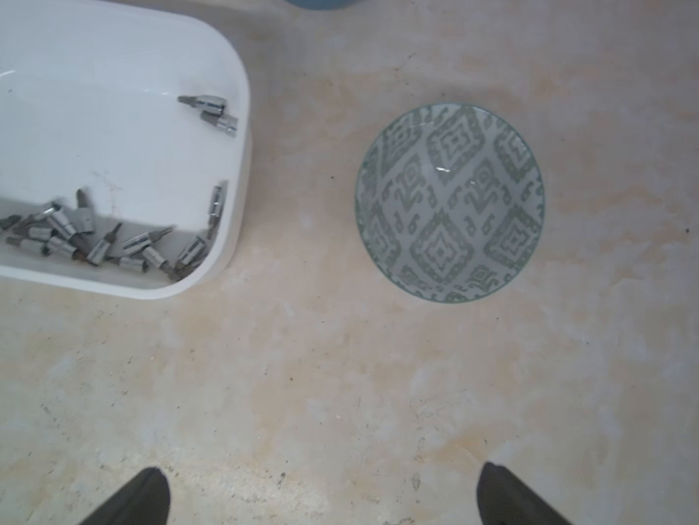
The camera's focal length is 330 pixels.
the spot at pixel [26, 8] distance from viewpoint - 21.8 centimetres
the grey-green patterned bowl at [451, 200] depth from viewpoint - 26.2 centimetres
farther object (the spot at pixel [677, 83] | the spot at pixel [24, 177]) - the spot at pixel [677, 83]
